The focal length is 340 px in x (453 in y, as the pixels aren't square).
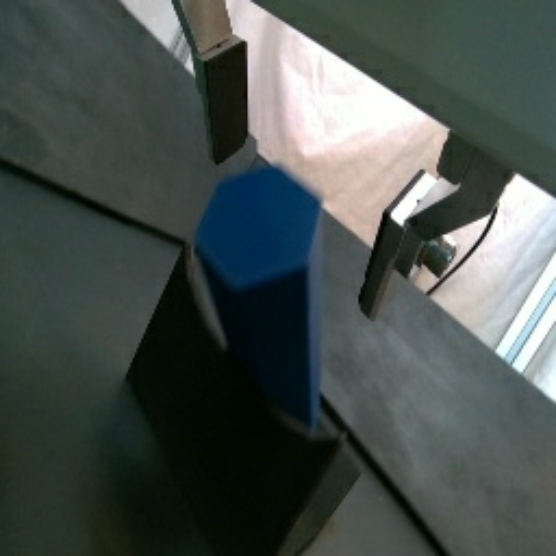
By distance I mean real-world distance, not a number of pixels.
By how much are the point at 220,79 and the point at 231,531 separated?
0.152 meters

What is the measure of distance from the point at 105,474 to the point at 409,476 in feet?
0.942

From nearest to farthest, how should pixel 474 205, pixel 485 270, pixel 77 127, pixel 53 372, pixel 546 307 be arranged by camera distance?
pixel 474 205
pixel 53 372
pixel 77 127
pixel 546 307
pixel 485 270

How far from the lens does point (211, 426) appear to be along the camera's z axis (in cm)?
17.1

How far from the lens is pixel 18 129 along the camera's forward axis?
30.9 centimetres

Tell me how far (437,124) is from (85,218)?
1.774 ft

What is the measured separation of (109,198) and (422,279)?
47.5 centimetres

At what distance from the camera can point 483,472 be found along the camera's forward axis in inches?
13.18

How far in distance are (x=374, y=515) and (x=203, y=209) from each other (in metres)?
0.374

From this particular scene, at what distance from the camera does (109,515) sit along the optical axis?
0.141 metres

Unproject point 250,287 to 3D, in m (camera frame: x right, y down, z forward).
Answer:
(-0.007, 0.002, 0.118)

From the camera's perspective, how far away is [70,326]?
0.211 m

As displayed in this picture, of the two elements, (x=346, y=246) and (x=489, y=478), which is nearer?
(x=489, y=478)

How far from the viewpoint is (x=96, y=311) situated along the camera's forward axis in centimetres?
23.9

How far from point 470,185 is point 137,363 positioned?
0.612 ft

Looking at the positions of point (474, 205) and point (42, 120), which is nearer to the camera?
point (474, 205)

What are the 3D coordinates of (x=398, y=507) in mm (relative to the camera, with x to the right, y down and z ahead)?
(121, 162, 322)

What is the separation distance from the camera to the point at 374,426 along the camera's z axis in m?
0.359

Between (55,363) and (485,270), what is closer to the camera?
(55,363)

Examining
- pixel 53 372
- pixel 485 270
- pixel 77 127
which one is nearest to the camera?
pixel 53 372

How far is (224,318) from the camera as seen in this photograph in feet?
0.475

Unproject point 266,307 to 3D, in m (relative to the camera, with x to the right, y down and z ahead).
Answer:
(-0.002, 0.007, 0.126)

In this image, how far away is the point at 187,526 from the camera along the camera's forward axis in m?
0.162
